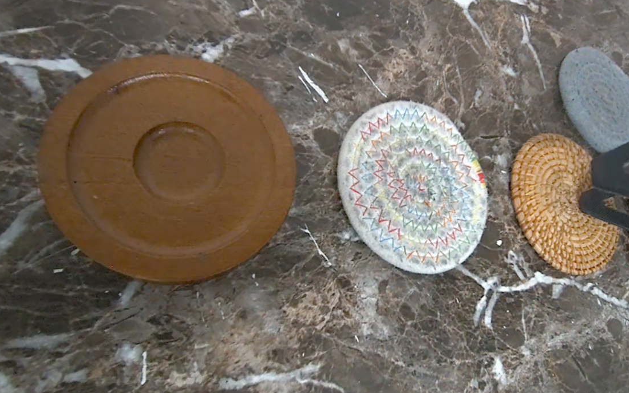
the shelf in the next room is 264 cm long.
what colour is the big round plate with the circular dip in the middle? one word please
brown
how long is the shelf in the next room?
264 cm long
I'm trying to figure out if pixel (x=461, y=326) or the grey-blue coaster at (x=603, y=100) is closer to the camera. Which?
Looks like pixel (x=461, y=326).
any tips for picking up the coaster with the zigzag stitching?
pinch it gently by the rim
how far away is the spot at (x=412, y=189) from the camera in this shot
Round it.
Depth: 23 cm.
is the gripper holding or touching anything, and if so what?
its black jaws look to be at the edge of the round woven rattan coaster.
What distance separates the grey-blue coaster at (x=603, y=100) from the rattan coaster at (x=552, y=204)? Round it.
Approximately 13 cm.
